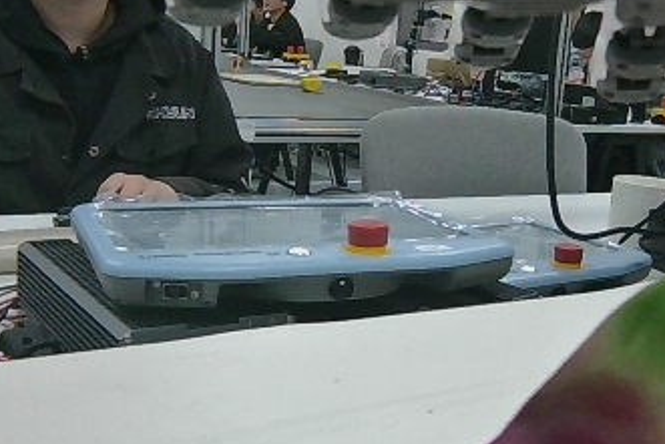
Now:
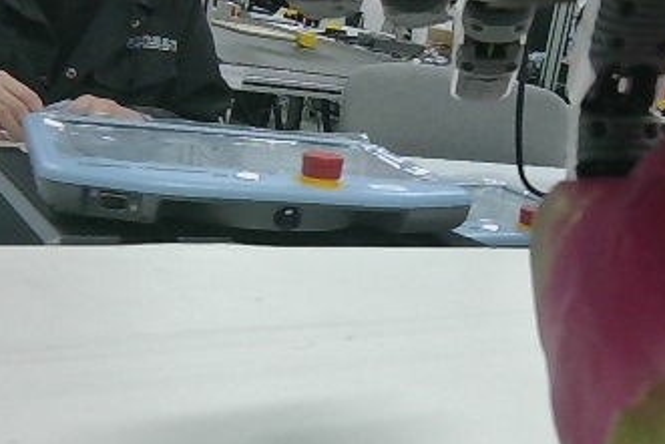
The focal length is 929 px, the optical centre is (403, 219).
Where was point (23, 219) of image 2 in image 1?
[88, 314]
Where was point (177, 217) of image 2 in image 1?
[237, 298]
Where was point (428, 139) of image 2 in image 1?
[448, 177]
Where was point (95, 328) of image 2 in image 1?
[194, 430]
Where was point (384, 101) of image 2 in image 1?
[401, 145]
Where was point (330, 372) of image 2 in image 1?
out of view
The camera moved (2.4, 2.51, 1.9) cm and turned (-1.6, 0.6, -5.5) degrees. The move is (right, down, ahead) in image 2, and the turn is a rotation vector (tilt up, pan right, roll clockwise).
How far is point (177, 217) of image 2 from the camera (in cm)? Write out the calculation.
Match in image 1: (237, 298)
Lens distortion: small
Corrected for the turn = (237, 298) rotated by (1.6, -0.6, 5.5) degrees = (222, 255)
Shift in x = 222 − 177 = 45 px
Pixels from centre = 222 − 403 = -181 px
Depth = (focal length × move right − pixels from centre × move ahead) / shift = (929 × 2.4 − (-181) × 1.9) / 45 = (2229.6 − (-343.9)) / 45 = 2573.5 / 45 = 57.2 cm
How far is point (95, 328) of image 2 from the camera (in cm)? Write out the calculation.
Match in image 1: (194, 430)
Lens distortion: small
Corrected for the turn = (194, 430) rotated by (1.6, -0.6, 5.5) degrees = (167, 382)
Shift in x = 167 − 95 = 72 px
Pixels from centre = 167 − 403 = -236 px
Depth = (focal length × move right − pixels from centre × move ahead) / shift = (929 × 2.4 − (-236) × 1.9) / 72 = (2229.6 − (-448.4)) / 72 = 2678 / 72 = 37.2 cm
